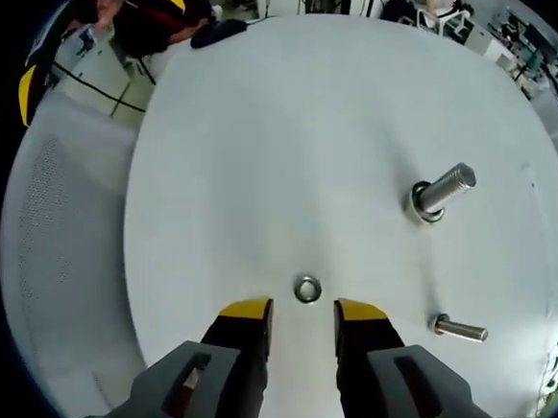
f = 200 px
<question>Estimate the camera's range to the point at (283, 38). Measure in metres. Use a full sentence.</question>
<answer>The image puts the point at (283, 38) at a depth of 0.245 meters.</answer>
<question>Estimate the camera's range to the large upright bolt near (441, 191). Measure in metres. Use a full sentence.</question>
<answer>The image puts the large upright bolt near (441, 191) at a depth of 0.102 meters.</answer>
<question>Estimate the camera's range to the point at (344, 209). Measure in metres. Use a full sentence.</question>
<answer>The image puts the point at (344, 209) at a depth of 0.150 meters.</answer>
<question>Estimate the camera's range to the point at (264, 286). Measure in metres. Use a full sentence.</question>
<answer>The image puts the point at (264, 286) at a depth of 0.138 meters.</answer>
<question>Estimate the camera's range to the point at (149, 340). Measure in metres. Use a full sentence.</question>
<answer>The image puts the point at (149, 340) at a depth of 0.129 meters.</answer>
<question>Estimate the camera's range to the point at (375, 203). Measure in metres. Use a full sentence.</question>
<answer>The image puts the point at (375, 203) at a depth of 0.149 meters.</answer>
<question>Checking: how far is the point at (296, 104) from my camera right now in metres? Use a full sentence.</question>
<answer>Relative to the camera, the point at (296, 104) sits at a depth of 0.189 meters.</answer>
